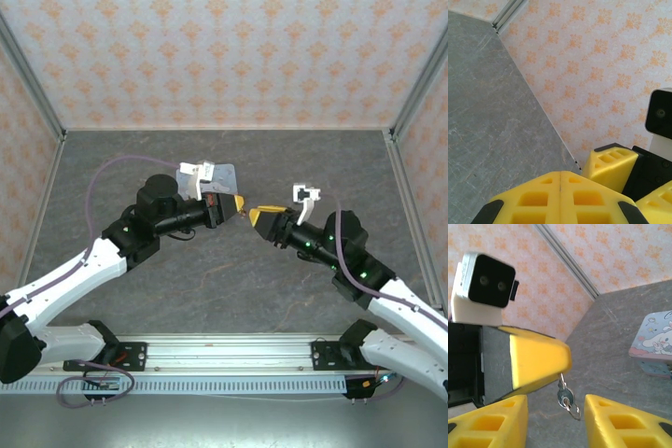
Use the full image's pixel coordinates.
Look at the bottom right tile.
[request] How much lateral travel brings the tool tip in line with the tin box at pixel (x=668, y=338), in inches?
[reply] 8.7 inches to the right, approximately.
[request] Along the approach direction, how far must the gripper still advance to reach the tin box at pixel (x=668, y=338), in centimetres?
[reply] About 24.7 centimetres along the axis.
